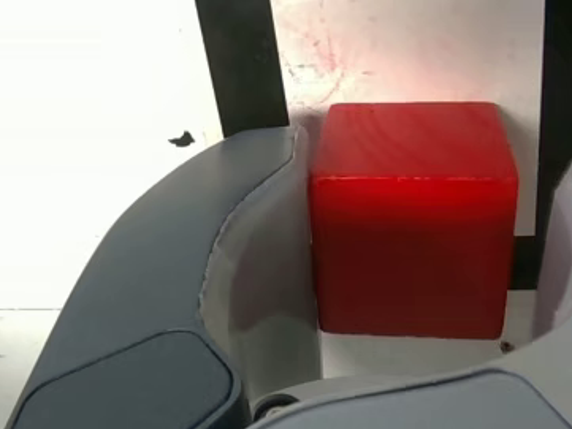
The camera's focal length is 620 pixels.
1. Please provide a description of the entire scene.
A glossy red cube rests on a white surface between the grey fingers of a gripper. Black strips run across the surface around the cube. Some reddish smudges and small dark specks are also visible on the surface.
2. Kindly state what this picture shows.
The picture shows a close view of a red cube positioned between grey gripper fingers on a white surface with black strips.
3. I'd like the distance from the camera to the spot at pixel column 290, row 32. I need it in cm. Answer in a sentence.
The image puts the spot at pixel column 290, row 32 at a depth of 14.5 centimetres.
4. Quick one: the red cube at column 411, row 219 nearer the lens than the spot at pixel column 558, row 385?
No
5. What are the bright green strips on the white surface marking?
The strips are black, not green.
